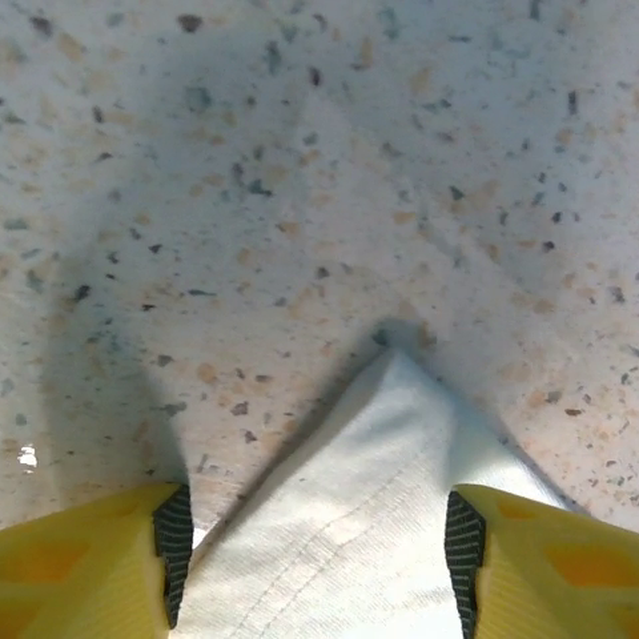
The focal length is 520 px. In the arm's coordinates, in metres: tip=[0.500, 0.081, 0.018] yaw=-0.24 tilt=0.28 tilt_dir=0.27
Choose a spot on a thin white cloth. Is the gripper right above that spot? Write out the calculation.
Thin white cloth: at (333, 553)
Going straight down, the gripper lands at: (310, 493)
Error right in the image: about 0.005 m
Error up in the image: about -0.016 m
Image right, in the arm's axes = (cos(yaw), sin(yaw)) = (cos(-0.24), sin(-0.24)) = (0.971, -0.238)
Image up, in the arm's axes = (-sin(yaw), cos(yaw)) = (0.238, 0.971)
Move = error right * image right + error up * image up = 0.005 * (0.971, -0.238) + (-0.016) * (0.238, 0.971) = (0.001, -0.017) m
Target = tip + move = (0.500, 0.081) + (0.001, -0.017) = (0.501, 0.064) m
Length of the move = sqrt(0.001^2 + (-0.017)^2) = 0.017 m
Lined up (within 0.02 m)? 0.017 < 0.02, so yes
